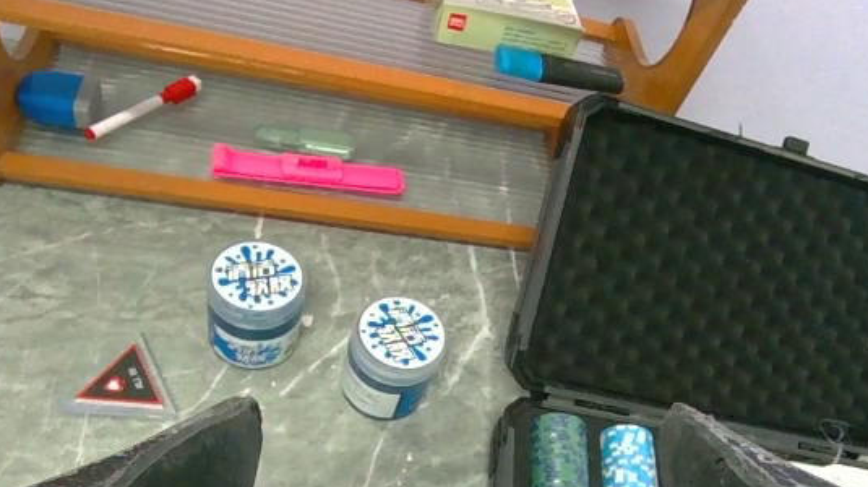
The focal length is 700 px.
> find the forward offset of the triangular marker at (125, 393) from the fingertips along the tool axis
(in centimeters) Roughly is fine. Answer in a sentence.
The along-axis distance from the fingertips to the triangular marker at (125, 393) works out to 17 cm.
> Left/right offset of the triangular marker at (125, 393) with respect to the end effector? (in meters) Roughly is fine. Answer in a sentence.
The arm's lateral step to align the jaws with the triangular marker at (125, 393) is 0.23 m left.
